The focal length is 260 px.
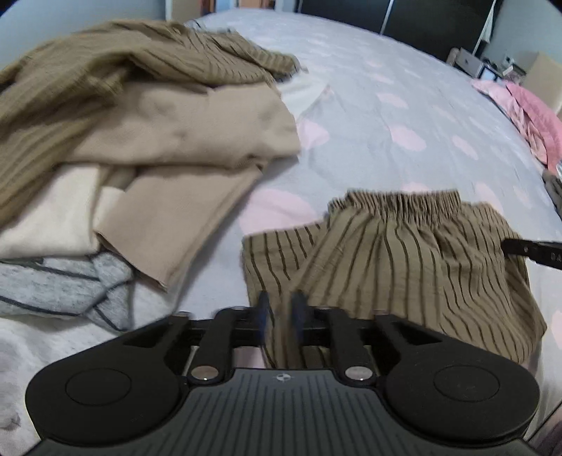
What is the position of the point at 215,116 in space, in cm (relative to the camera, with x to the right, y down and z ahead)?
(-5.3, -9.6, 19.2)

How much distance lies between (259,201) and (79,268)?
16.5 centimetres

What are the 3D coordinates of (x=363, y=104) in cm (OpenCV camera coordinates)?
(14.1, -22.9, 40.2)

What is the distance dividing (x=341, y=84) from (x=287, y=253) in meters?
0.414

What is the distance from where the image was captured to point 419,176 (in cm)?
31.4

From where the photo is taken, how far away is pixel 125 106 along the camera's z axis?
0.479 feet

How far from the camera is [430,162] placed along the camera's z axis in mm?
341

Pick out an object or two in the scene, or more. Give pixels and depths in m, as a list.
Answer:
- plain tan garment [197, 130]: 0.176 m
- grey marl knit [63, 284]: 0.115 m

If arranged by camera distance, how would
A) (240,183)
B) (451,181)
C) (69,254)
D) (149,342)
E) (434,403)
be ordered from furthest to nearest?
(451,181), (240,183), (69,254), (149,342), (434,403)

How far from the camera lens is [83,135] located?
127mm

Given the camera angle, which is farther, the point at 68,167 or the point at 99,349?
the point at 68,167

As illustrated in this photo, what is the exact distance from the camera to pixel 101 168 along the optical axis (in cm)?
14.3

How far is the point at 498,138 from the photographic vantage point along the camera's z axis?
0.530m

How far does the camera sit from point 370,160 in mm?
309

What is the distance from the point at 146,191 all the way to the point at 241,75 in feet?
0.553

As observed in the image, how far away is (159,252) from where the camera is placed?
0.155 metres

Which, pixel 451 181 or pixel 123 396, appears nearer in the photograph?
pixel 123 396

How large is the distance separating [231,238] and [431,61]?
1.359m
